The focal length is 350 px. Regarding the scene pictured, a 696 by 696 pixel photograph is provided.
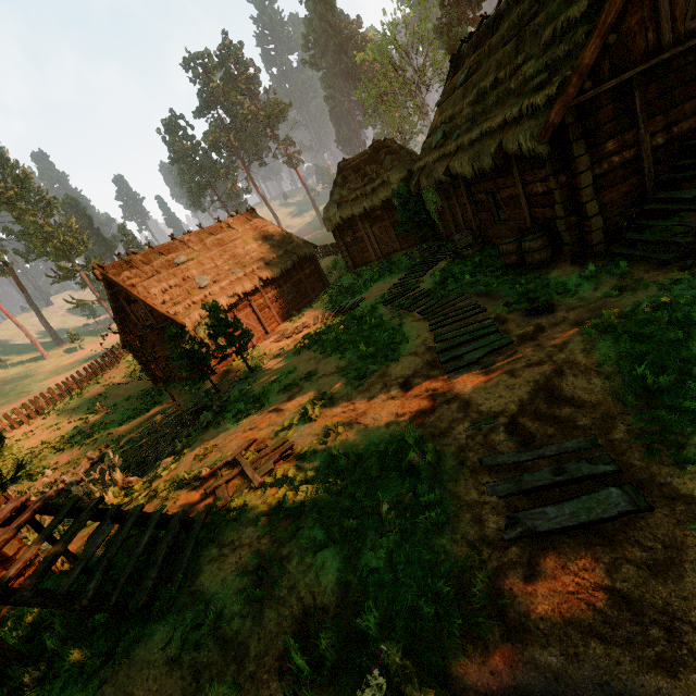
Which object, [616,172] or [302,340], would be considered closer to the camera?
[616,172]

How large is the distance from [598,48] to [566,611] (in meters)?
10.6

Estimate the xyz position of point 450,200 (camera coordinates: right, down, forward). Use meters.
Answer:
(4.84, -6.95, 16.41)

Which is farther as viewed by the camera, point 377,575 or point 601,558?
point 377,575

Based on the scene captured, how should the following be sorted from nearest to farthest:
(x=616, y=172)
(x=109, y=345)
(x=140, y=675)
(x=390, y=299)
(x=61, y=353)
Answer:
1. (x=140, y=675)
2. (x=616, y=172)
3. (x=390, y=299)
4. (x=109, y=345)
5. (x=61, y=353)

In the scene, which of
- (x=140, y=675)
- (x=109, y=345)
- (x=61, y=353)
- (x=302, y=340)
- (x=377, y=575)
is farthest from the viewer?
(x=61, y=353)

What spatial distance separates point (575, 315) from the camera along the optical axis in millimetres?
7102

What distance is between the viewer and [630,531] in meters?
3.35

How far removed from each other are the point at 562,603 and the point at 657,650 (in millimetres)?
643

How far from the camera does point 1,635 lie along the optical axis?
5.70m

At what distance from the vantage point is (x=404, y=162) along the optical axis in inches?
794

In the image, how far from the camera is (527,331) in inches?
294

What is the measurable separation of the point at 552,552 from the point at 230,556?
441 cm

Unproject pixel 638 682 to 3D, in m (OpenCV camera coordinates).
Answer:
(2.11, 2.43, 2.53)

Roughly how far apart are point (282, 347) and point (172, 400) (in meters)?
8.08

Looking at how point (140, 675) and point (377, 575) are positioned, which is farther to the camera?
point (140, 675)

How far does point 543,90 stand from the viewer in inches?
332

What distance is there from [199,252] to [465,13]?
46815 millimetres

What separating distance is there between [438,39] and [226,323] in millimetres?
50288

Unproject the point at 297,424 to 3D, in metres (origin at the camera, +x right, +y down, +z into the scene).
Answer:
(-1.21, 1.84, 8.35)

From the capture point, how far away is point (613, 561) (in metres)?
3.20

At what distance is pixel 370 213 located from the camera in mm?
22109

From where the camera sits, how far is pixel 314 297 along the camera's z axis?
26.6 metres
